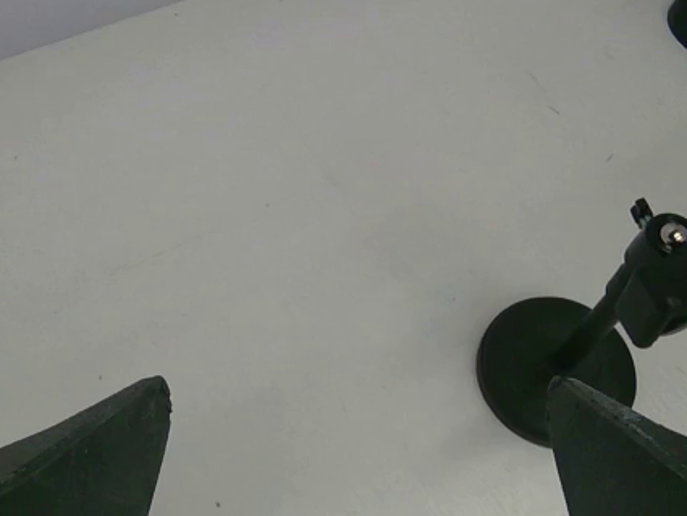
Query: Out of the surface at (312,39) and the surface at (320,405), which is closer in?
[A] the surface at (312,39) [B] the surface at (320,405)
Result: B
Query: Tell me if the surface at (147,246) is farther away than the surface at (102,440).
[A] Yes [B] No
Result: A
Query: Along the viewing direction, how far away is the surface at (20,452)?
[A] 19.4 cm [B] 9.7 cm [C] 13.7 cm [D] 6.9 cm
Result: B
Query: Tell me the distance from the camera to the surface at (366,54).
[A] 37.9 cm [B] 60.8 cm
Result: B
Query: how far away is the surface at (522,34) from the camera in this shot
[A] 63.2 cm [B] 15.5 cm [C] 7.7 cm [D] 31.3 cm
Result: A
